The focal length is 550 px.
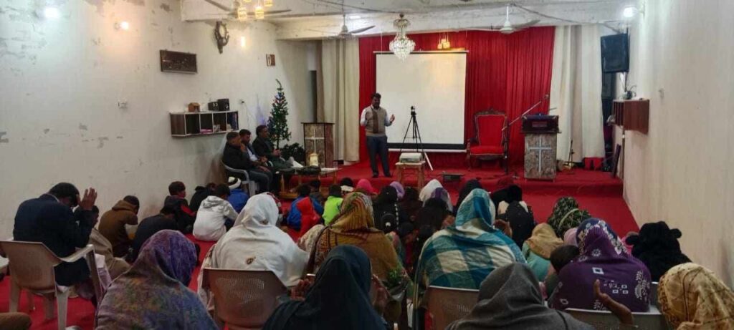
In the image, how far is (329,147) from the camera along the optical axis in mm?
9680

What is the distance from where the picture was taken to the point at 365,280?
210 centimetres

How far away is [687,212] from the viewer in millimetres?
3707

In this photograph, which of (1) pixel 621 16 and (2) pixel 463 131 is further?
(2) pixel 463 131

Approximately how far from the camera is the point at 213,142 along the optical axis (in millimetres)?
8172

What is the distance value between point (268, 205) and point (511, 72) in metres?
7.18

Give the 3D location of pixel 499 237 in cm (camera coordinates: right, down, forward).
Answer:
(66, 36, 272)

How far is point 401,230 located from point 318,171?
14.7 feet

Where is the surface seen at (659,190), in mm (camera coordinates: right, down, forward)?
(2593, 222, 4871)

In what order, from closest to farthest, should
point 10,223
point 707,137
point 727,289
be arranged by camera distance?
point 727,289 < point 707,137 < point 10,223

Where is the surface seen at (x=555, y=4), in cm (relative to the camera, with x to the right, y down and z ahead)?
(293, -250, 855)

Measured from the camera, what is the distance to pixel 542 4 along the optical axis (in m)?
7.84

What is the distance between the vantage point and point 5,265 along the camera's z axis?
478 cm

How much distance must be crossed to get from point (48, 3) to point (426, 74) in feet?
20.1

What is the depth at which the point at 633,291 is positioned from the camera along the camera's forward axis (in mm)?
2307

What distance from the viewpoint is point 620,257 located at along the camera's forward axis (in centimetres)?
238

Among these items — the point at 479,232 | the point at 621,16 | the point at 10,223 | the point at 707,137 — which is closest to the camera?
the point at 479,232

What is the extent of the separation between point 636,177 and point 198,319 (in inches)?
223

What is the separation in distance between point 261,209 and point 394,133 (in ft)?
22.9

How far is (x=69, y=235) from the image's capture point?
11.6 ft

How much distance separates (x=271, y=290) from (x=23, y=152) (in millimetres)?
3611

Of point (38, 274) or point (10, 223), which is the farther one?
point (10, 223)

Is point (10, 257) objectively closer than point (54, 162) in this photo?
Yes
